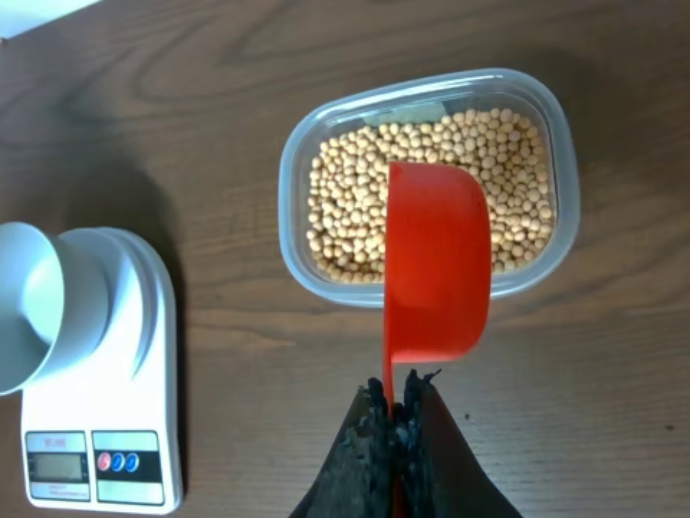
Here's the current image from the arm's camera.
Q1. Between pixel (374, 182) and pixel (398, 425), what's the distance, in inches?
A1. 8.0

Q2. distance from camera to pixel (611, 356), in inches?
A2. 10.1

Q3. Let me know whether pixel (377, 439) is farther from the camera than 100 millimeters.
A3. Nope.

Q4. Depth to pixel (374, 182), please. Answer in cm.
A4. 26.8

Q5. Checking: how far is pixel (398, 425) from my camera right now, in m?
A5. 0.079

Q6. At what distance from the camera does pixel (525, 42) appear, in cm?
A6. 30.1

